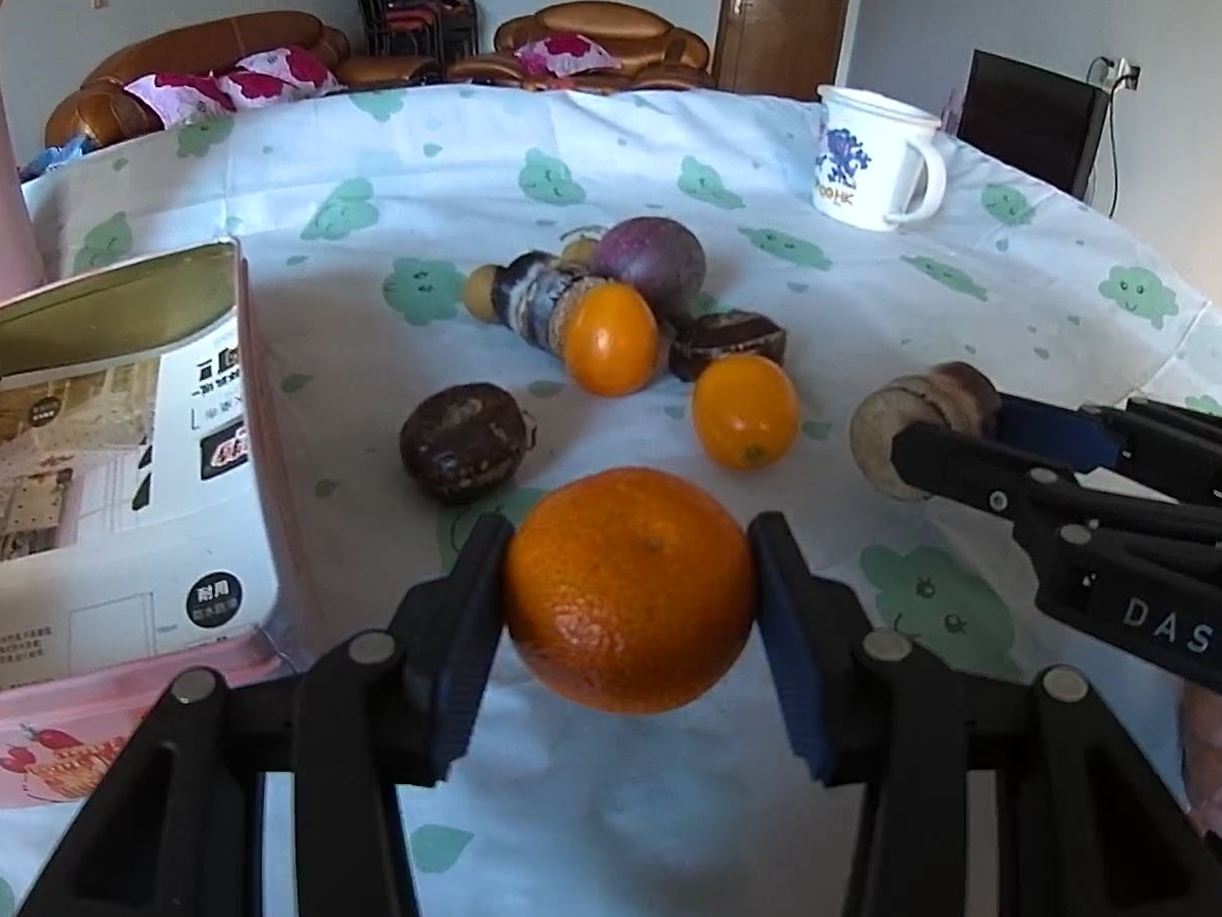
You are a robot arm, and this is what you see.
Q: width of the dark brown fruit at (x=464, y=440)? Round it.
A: about 4 cm
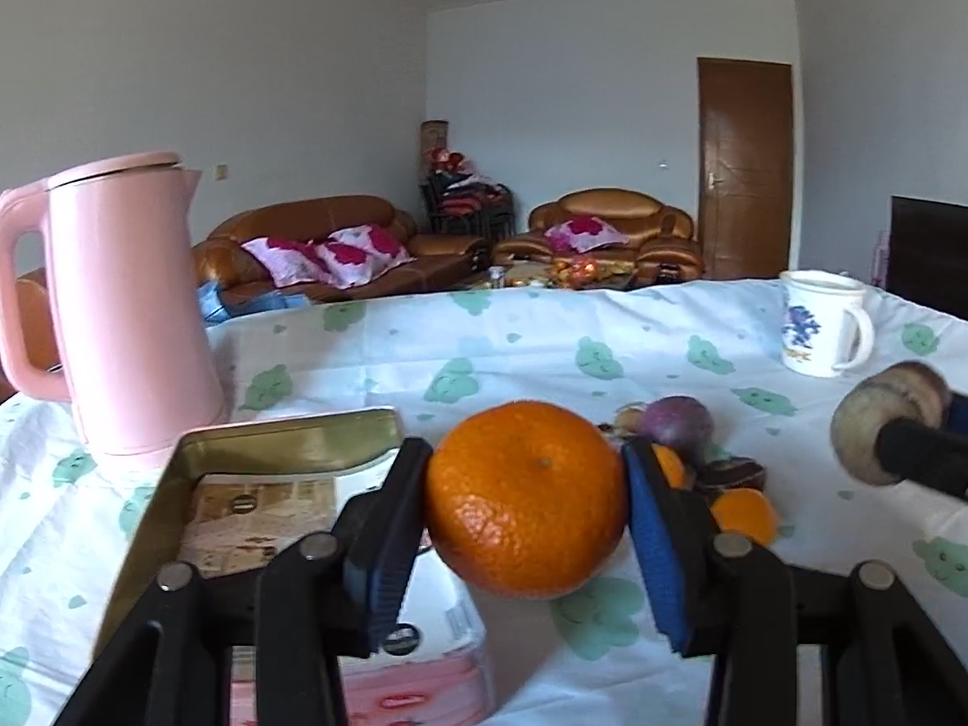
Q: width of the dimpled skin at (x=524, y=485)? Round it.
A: about 4 cm
